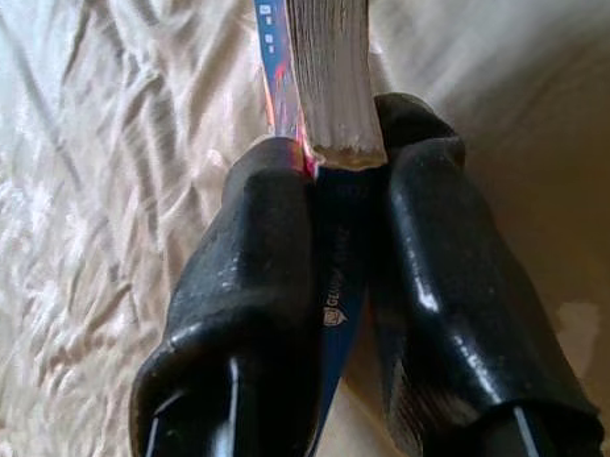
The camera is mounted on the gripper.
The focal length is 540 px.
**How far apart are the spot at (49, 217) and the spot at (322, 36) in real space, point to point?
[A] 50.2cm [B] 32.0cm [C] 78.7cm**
A

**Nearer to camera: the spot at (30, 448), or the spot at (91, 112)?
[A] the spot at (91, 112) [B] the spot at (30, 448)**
A

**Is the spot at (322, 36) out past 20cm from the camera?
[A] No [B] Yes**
A

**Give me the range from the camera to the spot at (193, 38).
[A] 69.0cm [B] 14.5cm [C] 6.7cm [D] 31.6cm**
D

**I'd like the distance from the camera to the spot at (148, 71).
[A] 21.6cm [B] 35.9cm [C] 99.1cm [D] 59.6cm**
B

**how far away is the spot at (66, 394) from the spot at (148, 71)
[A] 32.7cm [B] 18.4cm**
A

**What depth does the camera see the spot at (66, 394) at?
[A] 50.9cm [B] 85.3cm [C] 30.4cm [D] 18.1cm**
A

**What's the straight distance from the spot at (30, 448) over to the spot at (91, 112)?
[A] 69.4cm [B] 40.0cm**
B

